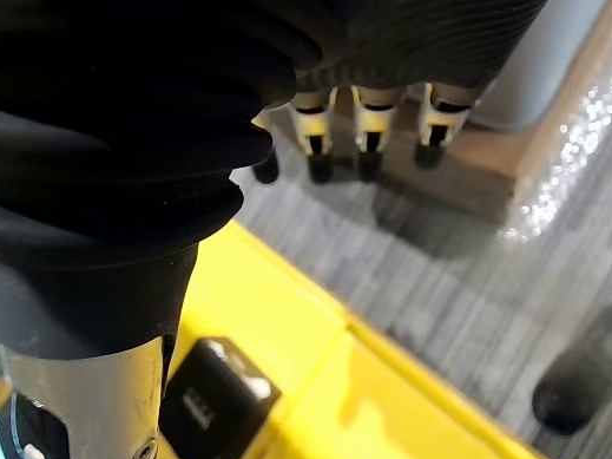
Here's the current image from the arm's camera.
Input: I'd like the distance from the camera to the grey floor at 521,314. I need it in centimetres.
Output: 49.9 cm
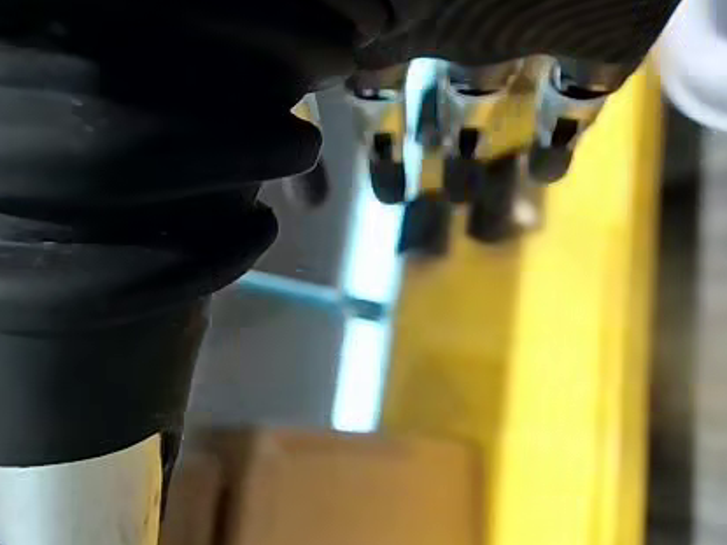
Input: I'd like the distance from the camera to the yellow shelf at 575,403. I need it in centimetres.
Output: 53.4 cm
